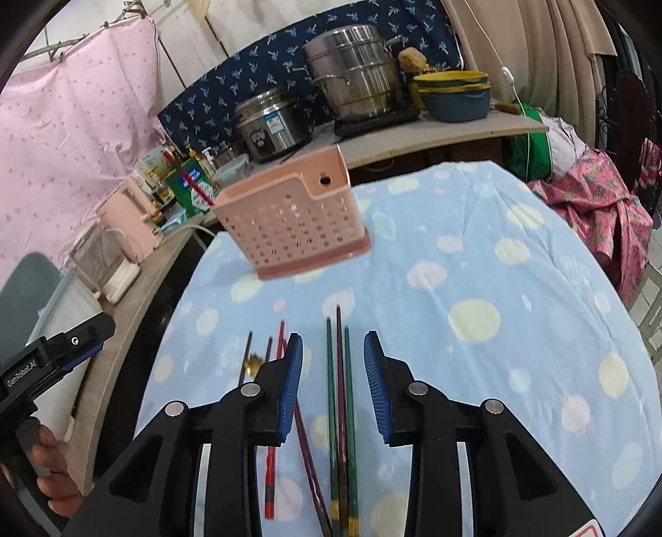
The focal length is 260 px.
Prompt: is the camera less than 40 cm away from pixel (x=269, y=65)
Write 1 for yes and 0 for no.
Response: 0

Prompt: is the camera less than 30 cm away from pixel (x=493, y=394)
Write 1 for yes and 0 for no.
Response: 1

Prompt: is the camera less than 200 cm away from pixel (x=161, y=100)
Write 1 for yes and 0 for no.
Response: 1

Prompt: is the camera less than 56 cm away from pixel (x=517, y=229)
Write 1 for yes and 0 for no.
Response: 1

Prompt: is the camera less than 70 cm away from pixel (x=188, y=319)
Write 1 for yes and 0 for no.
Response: 1

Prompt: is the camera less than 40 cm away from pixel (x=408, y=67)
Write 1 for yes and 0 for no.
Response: 0

